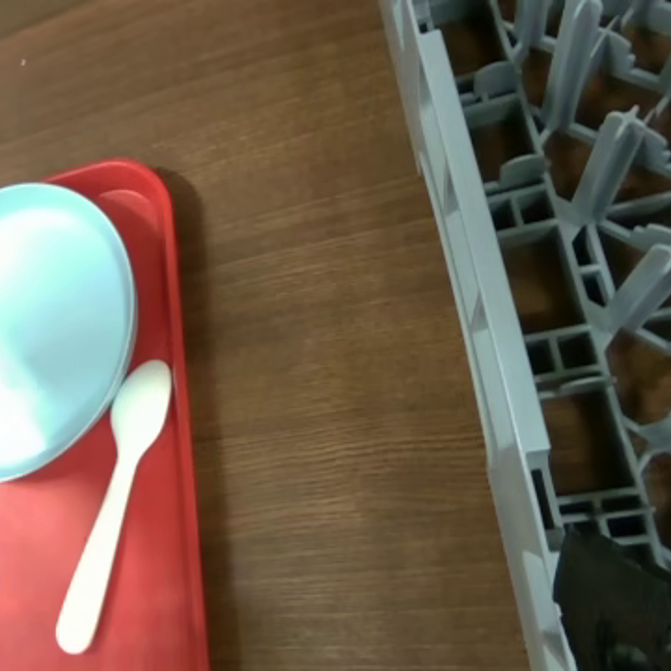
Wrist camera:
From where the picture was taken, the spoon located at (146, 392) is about 13.0 inches away.
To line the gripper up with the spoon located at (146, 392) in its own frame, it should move 2.7 inches to the left and 3.7 inches down.
